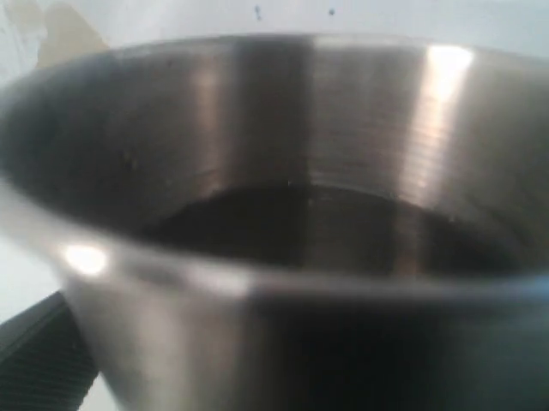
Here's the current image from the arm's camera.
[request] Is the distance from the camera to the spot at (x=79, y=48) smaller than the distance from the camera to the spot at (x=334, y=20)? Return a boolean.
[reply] True
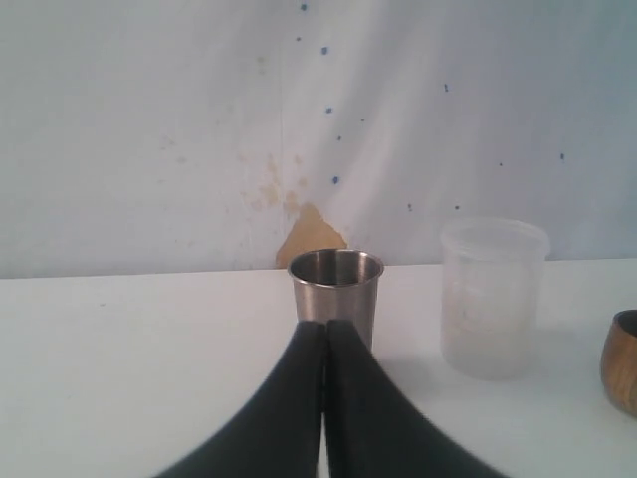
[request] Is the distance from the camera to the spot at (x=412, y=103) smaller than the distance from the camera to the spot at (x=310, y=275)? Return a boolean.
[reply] False
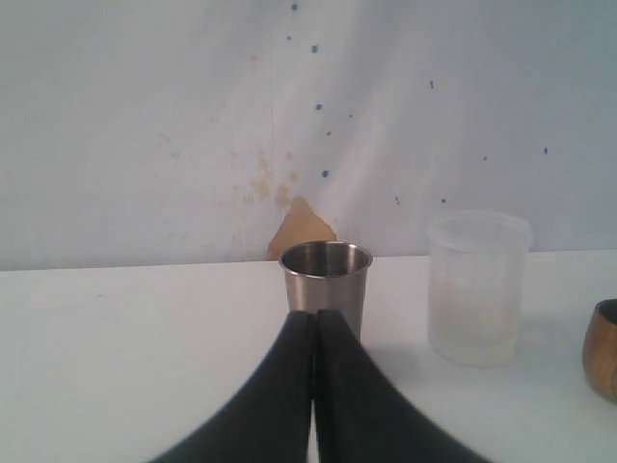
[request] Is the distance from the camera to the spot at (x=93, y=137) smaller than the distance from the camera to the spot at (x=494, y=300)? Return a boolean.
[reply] False
